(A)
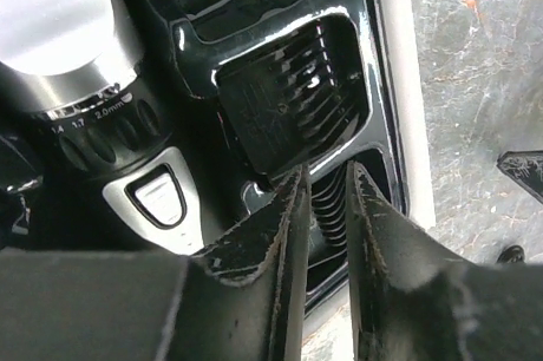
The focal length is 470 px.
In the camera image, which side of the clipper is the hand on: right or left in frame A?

right

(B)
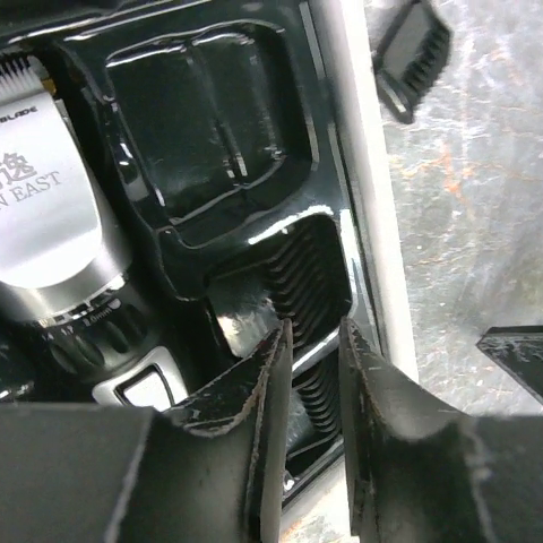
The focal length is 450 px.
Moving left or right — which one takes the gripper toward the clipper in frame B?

left

